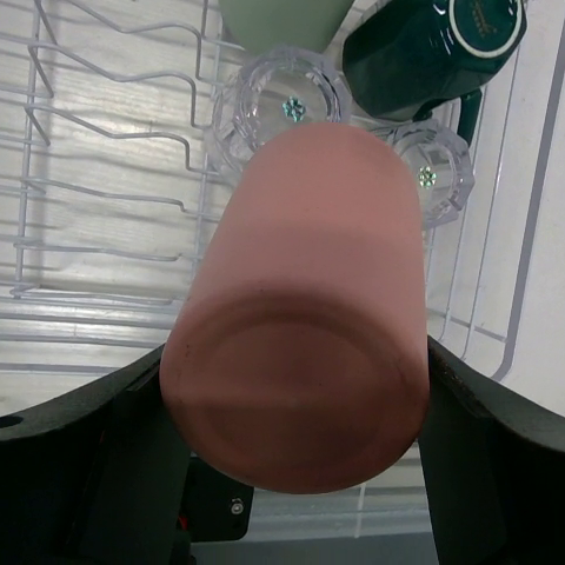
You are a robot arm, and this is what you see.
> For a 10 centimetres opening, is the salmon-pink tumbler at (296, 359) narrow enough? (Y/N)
Y
